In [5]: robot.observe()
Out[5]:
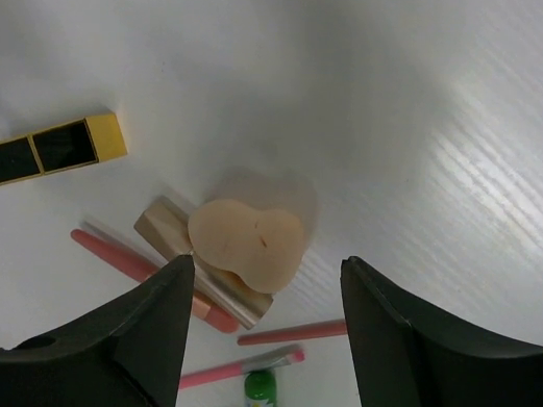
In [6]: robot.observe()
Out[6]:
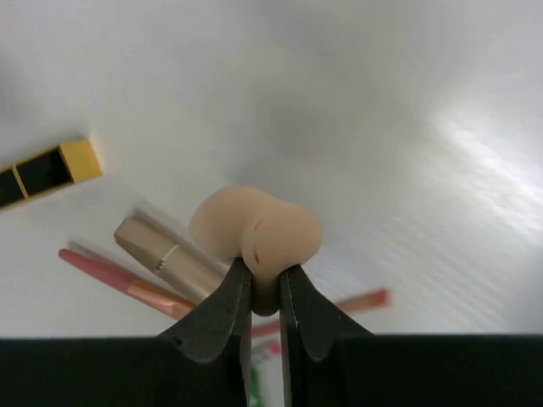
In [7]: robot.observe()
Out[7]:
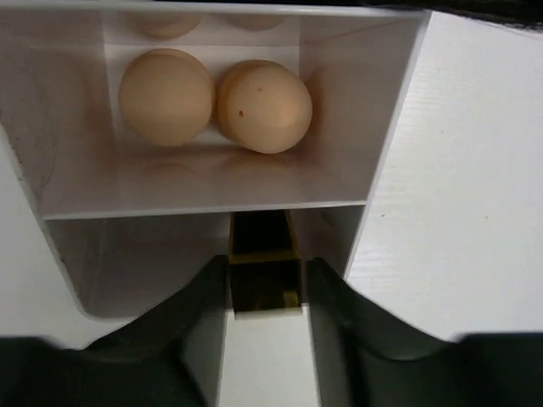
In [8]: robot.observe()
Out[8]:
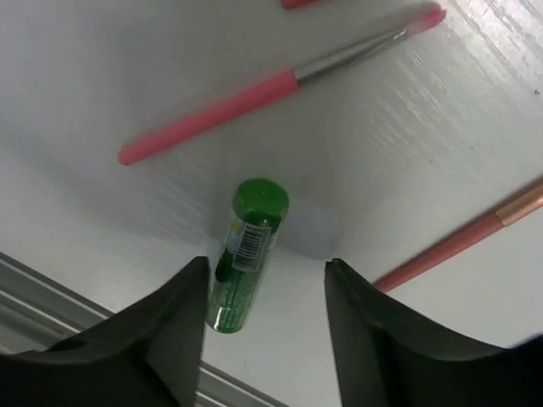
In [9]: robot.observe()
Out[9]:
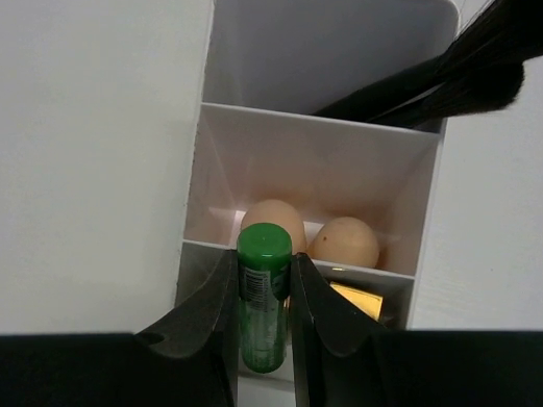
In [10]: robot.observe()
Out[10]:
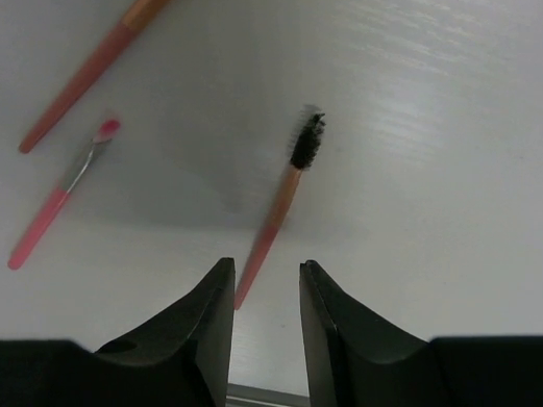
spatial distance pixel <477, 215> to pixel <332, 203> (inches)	2.2
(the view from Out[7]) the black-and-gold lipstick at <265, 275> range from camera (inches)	5.2
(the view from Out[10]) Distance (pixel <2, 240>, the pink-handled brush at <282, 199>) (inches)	5.0
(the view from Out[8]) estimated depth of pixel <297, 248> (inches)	6.1
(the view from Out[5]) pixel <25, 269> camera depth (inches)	10.3
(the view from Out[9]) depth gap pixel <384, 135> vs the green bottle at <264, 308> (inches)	0.9
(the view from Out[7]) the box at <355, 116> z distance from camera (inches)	5.0
